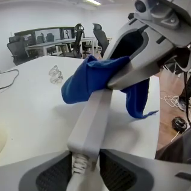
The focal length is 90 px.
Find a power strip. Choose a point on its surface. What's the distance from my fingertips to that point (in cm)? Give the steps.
Where the fingertips would meet: pixel (90, 146), depth ≈ 11.0 cm
Power strip: pixel (93, 120), depth ≈ 10.6 cm
Ahead = object depth − fingertip depth = 10.6 − 11.0 = -0.4 cm
Right of the fingertips ≈ 0.3 cm
Down from the fingertips ≈ -3.5 cm
Straight-line distance = √(ahead² + right² + down²) = √((-0.4)² + 0.3² + (-3.5)²) = 3.5 cm
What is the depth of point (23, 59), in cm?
213.3
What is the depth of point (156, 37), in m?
0.072
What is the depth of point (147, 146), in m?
0.119
